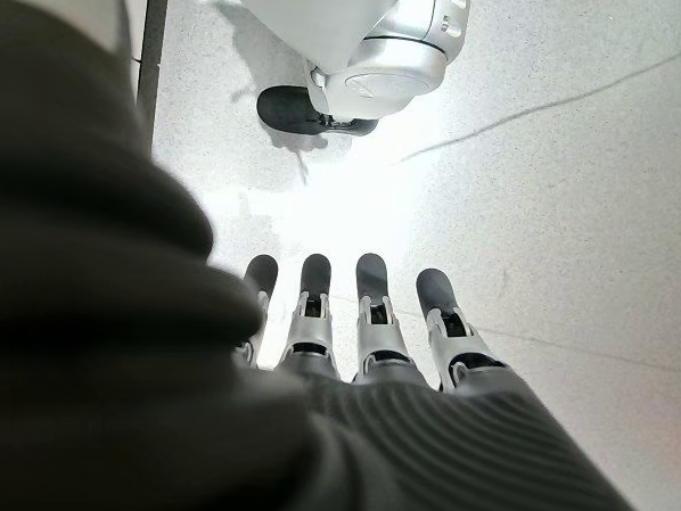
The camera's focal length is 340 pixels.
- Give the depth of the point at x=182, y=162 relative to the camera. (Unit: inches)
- 21.2 in
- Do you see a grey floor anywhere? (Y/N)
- Y
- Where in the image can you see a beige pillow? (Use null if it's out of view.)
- null
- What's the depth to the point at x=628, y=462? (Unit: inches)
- 27.3 in
